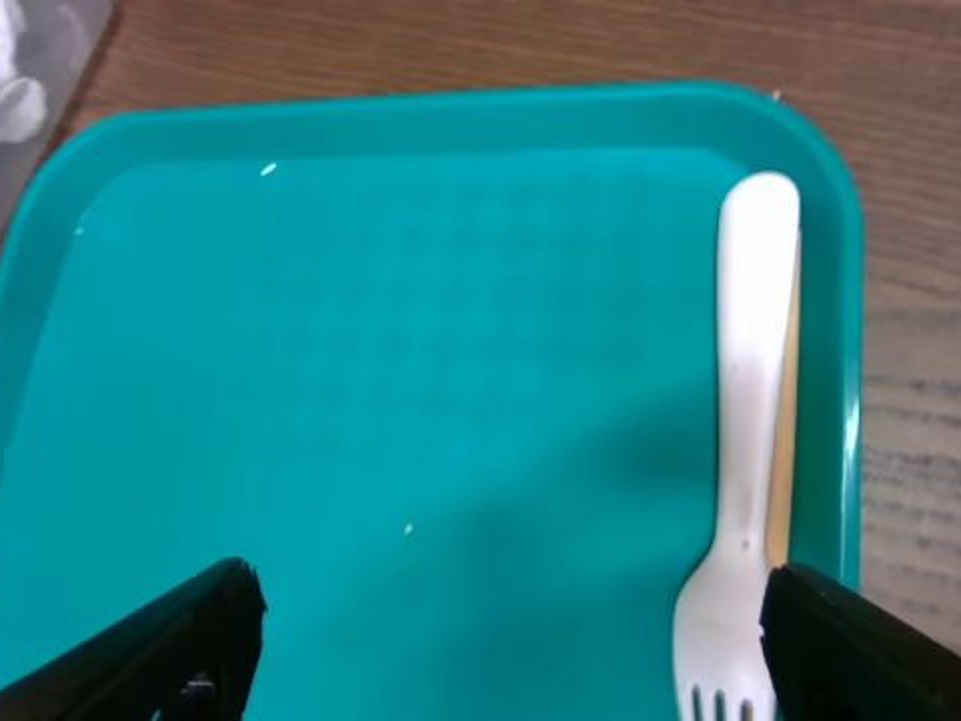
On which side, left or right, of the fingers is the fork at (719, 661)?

With respect to the fingers, the fork at (719, 661) is located on the right.

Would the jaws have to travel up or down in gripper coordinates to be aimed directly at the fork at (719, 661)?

To aim directly at the fork at (719, 661), the end effector must shift, in its own frame, down.

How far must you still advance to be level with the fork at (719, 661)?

Depth-wise, along the approach, the fork at (719, 661) lies in front of the fingers by 3.7 centimeters.

